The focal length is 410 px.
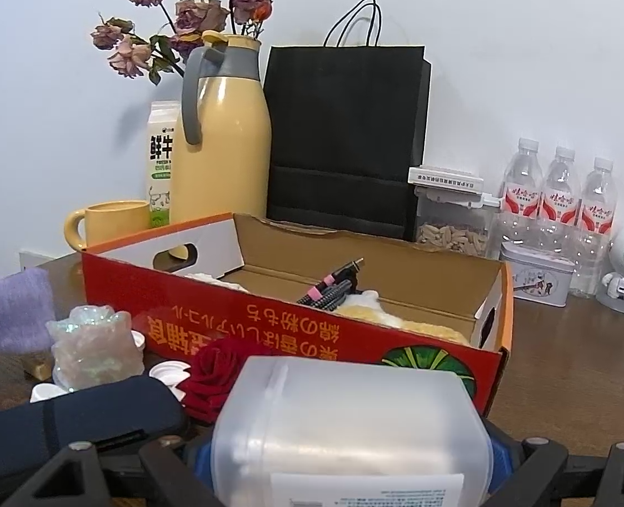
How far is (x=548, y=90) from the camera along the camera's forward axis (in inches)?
21.91

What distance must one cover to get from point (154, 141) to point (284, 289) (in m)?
0.36

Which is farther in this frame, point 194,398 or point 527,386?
point 527,386

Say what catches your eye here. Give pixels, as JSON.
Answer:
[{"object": "translucent plastic container", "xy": [348, 448]}]

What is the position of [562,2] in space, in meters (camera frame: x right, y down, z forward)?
(0.396, -0.451, 0.509)

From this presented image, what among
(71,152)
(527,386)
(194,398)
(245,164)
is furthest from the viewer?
(71,152)

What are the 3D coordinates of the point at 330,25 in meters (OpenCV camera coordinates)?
(0.023, -0.417, 0.669)

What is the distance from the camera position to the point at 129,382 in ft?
0.68

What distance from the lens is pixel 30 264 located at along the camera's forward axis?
1124 millimetres

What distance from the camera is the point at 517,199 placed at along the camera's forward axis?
0.56 m

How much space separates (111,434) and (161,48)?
27.51 inches

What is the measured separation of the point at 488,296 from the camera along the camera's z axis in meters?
0.39

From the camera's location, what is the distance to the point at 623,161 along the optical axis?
526 mm

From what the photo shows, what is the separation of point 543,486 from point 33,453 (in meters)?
0.20

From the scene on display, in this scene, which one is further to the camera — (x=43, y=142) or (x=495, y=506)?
(x=43, y=142)

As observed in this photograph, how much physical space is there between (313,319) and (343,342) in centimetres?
2.1

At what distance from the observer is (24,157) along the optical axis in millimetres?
1062

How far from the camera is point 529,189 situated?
554 mm
